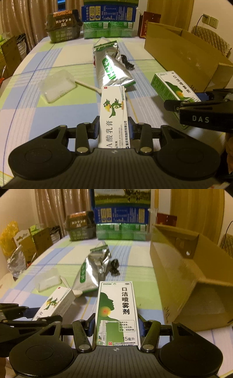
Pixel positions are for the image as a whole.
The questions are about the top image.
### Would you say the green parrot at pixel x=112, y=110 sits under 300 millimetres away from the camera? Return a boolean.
True

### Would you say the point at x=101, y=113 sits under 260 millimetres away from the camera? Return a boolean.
True

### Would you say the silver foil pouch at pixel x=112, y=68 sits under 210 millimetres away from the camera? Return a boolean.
False

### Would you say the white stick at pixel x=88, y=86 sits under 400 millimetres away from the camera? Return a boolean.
True

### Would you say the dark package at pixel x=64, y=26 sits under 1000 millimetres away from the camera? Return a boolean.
True

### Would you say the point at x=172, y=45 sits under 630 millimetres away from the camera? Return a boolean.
True

